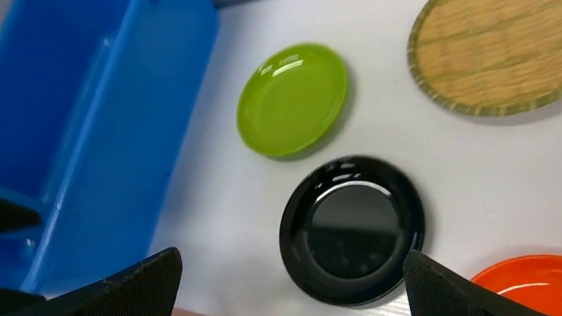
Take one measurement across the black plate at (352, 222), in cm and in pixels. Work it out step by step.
Real span ≈ 14.6 cm
Opposite edges: (313, 297), (389, 164)
Span in pixels = √((389 - 313)² + (297 - 164)²) = 153 px
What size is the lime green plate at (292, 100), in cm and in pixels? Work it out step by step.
Real span ≈ 14.8 cm
Opposite edges: (247, 144), (336, 55)
Span in pixels = √((336 - 247)² + (144 - 55)²) = 126 px
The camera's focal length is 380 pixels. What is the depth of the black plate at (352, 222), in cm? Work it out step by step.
Depth = focal length · real span / span in pixels = 380 · 14.6 / 153 = 36.3 cm
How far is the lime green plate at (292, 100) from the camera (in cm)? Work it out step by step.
Depth = focal length · real span / span in pixels = 380 · 14.8 / 126 = 44.6 cm
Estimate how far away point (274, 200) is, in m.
0.440
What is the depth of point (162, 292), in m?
0.131
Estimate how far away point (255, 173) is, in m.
0.464
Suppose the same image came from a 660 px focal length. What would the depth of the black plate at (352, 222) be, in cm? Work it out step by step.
Depth = focal length · real span / span in pixels = 660 · 14.6 / 153 = 63.0 cm
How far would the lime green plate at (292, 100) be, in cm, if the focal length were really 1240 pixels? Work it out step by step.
Depth = focal length · real span / span in pixels = 1240 · 14.8 / 126 = 145.7 cm
